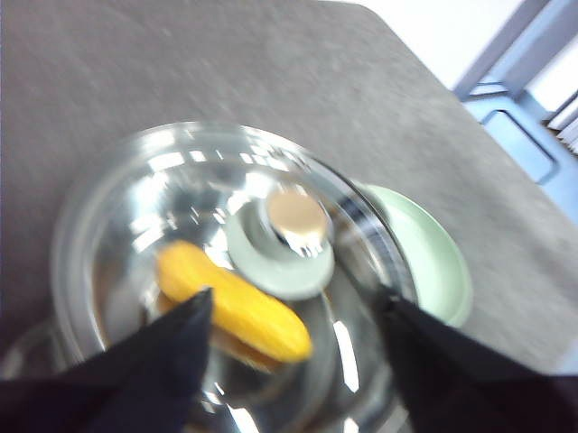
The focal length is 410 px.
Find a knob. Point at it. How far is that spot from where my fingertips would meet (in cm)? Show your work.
Where the fingertips would meet: at (299, 315), depth: about 12.3 cm
Knob: at (293, 221), depth: about 23.0 cm
Forward = object depth - fingertip depth = 23.0 - 12.3 = 10.7 cm
Right of the fingertips: about -0.2 cm
Down from the fingertips: about -2.7 cm
Straight-line distance = sqrt(forward^2 + right^2 + down^2) = sqrt(10.7^2 + (-0.2)^2 + (-2.7)^2) = 11.0 cm
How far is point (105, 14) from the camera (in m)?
0.582
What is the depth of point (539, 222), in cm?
72.2
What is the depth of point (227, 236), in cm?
24.2
